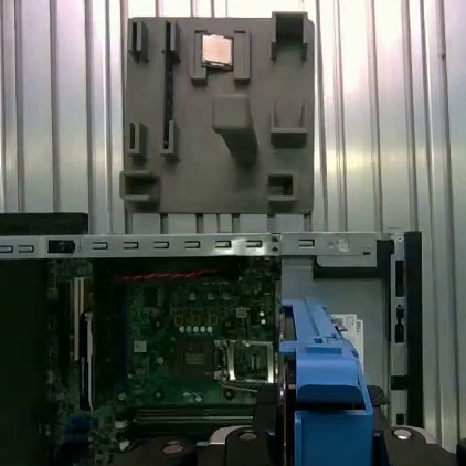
estimated width of the processor chip - 3.2 cm
sensor-to-processor chip distance - 47.5 cm
